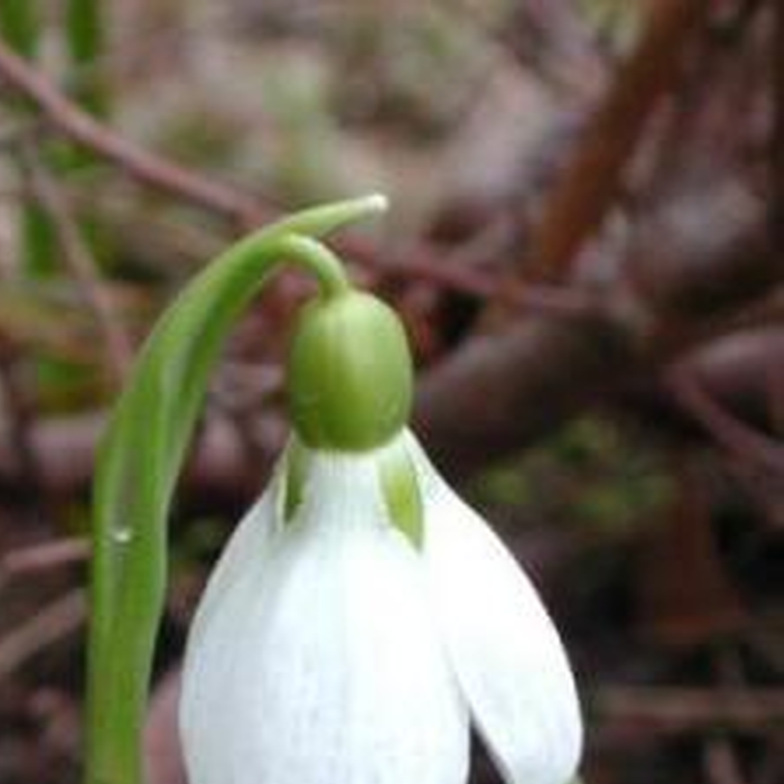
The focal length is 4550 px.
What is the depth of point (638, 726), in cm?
39.0
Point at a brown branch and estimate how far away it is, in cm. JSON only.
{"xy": [603, 344], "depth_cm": 35.6}
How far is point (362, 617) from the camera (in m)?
0.213
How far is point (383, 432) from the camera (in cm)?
21.5
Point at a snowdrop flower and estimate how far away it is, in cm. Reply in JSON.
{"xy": [358, 656], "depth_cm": 21.2}
